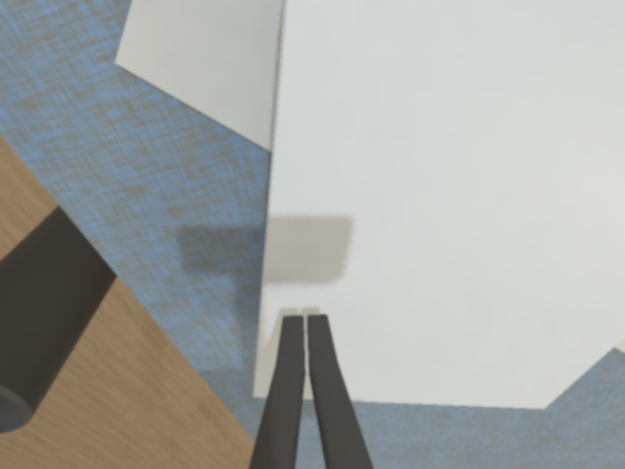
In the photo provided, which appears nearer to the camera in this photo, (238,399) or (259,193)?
(259,193)

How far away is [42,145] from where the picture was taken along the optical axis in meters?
0.148

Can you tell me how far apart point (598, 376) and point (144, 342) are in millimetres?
1417

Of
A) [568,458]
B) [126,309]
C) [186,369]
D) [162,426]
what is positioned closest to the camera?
[568,458]

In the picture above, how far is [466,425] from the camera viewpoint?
12.93 inches

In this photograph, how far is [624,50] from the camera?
0.288ft

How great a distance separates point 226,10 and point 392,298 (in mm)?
125

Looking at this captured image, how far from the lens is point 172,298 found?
0.684 feet

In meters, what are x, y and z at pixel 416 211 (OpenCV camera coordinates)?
(0.036, -0.008, 0.116)

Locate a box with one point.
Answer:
(449, 196)

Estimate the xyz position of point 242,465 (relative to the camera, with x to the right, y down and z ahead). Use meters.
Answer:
(-0.436, 1.436, 2.112)

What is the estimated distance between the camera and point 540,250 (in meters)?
0.129

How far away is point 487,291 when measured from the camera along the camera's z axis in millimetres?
141

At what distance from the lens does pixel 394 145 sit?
0.101 m

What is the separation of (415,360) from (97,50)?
0.629 feet

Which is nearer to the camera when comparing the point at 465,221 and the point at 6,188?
the point at 465,221

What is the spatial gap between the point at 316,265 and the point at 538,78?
88mm

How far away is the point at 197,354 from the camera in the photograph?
0.244 metres
